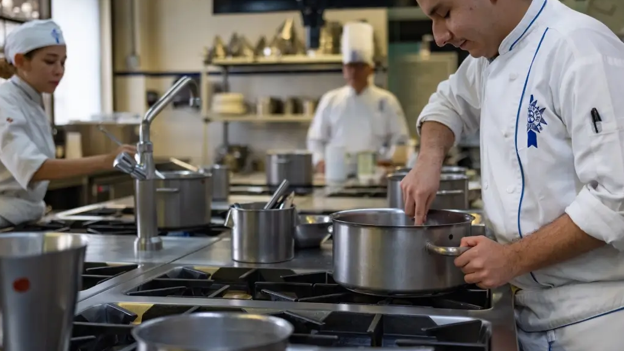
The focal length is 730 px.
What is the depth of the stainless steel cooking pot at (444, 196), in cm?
233.2
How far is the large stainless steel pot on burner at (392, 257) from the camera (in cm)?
131.5
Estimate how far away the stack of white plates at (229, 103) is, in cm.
616.0
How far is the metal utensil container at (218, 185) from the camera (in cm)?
298.4
